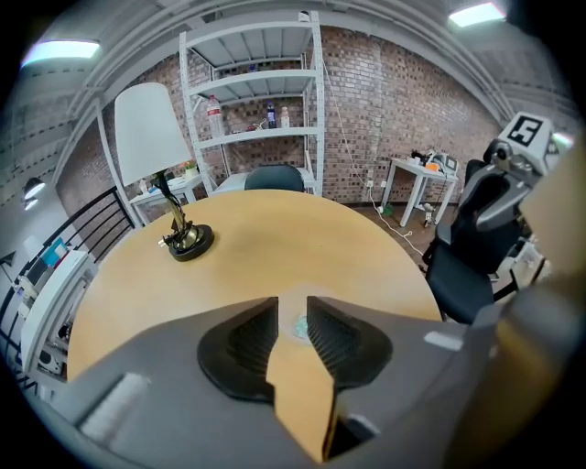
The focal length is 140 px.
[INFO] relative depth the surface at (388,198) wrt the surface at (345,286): 1.78 m
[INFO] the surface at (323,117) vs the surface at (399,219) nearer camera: The surface at (323,117)
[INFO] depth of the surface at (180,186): 0.94 m
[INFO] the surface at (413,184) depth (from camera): 1.85 m
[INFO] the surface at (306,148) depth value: 1.47 m
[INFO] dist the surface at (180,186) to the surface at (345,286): 1.35 m
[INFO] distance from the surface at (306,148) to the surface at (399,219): 1.69 m
